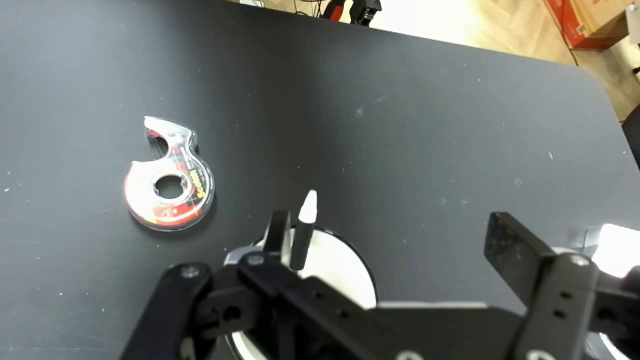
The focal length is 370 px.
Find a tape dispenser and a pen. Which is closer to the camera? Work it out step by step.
Tape dispenser: at (165, 214), depth ≈ 27.5 cm
Pen: at (303, 234), depth ≈ 22.0 cm
Compare the depths: 22.0 < 27.5
Closer: pen
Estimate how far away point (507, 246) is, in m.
0.142
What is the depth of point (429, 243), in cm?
36.4
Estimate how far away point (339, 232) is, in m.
0.335
